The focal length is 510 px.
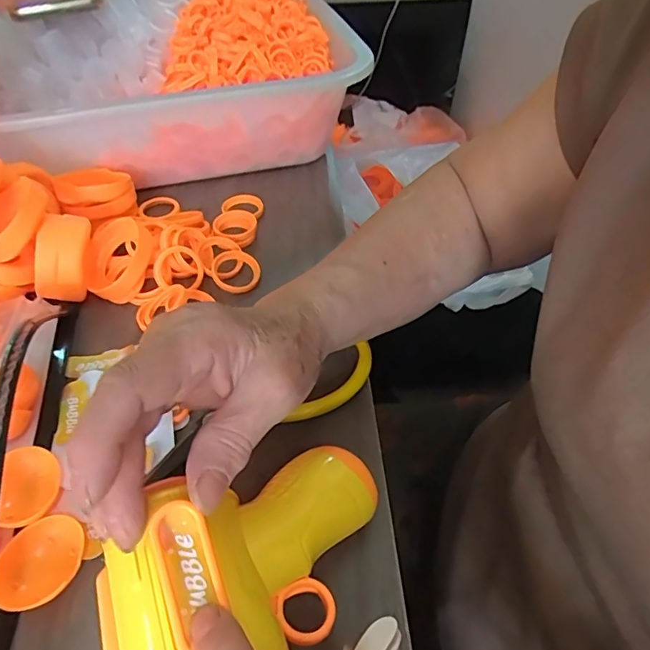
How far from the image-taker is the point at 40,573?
224mm

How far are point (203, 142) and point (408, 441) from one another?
0.31 m

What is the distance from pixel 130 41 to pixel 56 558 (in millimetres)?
447

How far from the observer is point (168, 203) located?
1.479 ft

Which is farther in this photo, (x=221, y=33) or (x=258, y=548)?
(x=221, y=33)

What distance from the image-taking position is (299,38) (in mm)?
479

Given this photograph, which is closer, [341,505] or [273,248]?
[341,505]

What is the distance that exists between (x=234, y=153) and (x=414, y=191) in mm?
198

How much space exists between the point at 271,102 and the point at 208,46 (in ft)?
0.40

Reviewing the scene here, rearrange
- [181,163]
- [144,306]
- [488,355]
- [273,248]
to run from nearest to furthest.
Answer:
[144,306], [273,248], [181,163], [488,355]

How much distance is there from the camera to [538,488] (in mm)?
267

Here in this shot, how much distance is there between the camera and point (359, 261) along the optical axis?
0.28m

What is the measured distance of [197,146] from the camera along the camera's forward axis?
0.44m

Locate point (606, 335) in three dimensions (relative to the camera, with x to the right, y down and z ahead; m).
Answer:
(0.106, 0.004, 0.199)

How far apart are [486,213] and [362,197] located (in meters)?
0.28

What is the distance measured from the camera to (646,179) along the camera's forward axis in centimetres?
20.4

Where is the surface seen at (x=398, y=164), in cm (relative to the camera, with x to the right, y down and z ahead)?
(8.3, -18.1, 59.9)

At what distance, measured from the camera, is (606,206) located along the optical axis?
0.711 ft

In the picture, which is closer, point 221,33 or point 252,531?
point 252,531

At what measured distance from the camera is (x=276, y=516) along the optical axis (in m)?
0.22

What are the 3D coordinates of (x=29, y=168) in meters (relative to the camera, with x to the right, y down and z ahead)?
(-0.225, -0.119, 0.389)

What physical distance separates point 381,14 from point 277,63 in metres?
0.55

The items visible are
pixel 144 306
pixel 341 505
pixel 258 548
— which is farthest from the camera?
pixel 144 306
